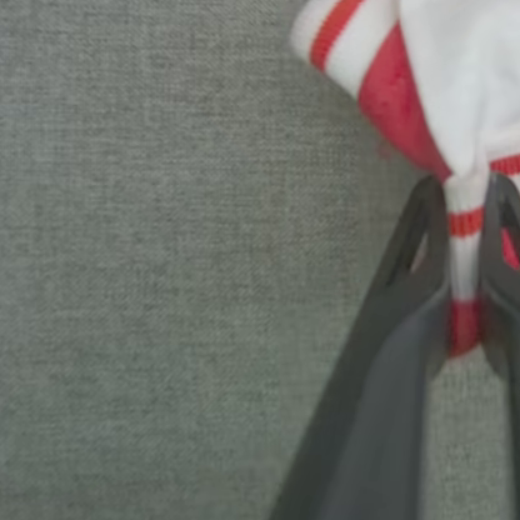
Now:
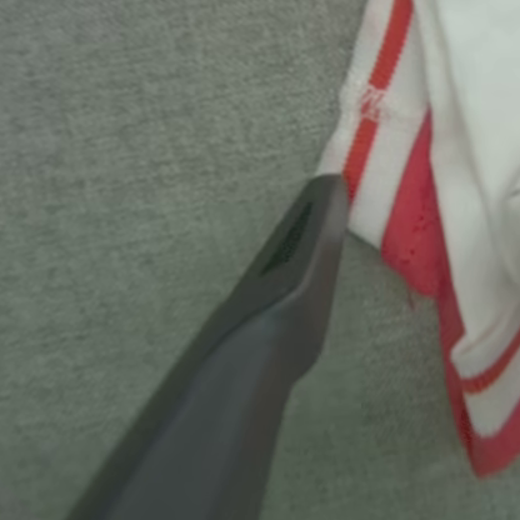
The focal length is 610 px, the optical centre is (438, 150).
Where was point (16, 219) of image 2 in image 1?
[116, 309]
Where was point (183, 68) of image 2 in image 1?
[270, 215]
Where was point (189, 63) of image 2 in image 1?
[276, 212]
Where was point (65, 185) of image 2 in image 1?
[161, 289]
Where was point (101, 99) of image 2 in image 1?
[204, 228]
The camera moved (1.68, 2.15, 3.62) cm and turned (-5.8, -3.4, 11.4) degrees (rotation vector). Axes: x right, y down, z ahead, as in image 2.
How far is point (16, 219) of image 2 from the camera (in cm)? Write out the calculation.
In image 1: (116, 309)
Lens distortion: too large to triangulate
Depth ≈ 10.3 cm
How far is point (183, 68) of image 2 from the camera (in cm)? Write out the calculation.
In image 1: (270, 215)
Lens distortion: small
Corrected for the turn = (270, 215) rotated by (5.8, 3.4, -11.4) degrees = (319, 181)
Parallax in x = 319 − 183 = 136 px
Pixels from centre = 319 − 438 = -119 px
Depth = (focal length × move right − pixels from centre × move ahead) / parallax = (610 × 1.68 − (-119) × 3.62) / 136 = (1024.8 − (-430.78)) / 136 = 1455.58 / 136 = 10.7 cm
